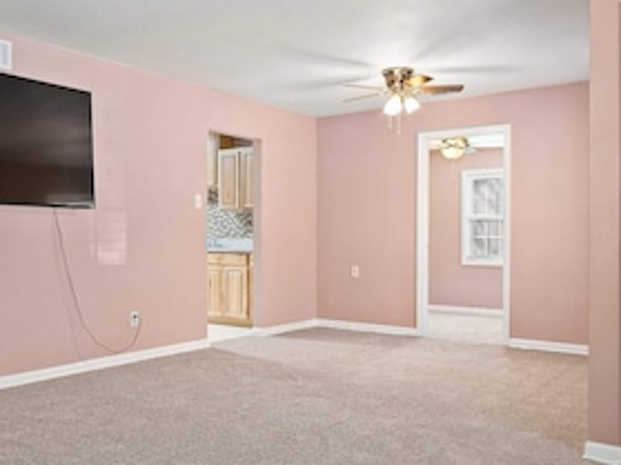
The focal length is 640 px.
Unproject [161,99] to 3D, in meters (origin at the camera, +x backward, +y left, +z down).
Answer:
(-5.76, 1.38, -1.22)

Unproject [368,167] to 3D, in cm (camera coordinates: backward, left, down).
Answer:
(-745, -64, -75)

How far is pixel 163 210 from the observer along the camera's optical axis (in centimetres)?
579

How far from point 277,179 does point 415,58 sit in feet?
7.98

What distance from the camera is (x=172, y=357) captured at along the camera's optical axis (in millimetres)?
5625

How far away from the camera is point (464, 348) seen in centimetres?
630

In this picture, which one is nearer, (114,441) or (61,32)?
(114,441)

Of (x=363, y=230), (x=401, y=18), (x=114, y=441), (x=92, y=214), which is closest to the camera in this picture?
(x=114, y=441)

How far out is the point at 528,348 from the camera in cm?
635

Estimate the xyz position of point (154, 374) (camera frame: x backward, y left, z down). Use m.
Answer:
(-4.90, 1.23, 1.11)

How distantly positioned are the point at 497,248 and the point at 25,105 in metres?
6.85

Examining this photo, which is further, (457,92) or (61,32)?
(457,92)

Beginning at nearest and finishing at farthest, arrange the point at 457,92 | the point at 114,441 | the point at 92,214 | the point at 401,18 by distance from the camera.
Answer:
the point at 114,441, the point at 401,18, the point at 92,214, the point at 457,92

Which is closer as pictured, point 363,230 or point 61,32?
point 61,32

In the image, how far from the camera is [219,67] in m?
5.51

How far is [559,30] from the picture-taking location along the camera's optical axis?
180 inches

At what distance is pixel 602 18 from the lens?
3205mm

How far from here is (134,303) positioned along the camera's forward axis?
5.46m

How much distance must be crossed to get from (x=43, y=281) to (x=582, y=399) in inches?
154

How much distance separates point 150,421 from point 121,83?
118 inches

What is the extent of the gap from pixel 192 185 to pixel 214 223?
2.42 meters

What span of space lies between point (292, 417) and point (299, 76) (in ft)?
10.5

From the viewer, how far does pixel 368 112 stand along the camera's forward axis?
7425mm
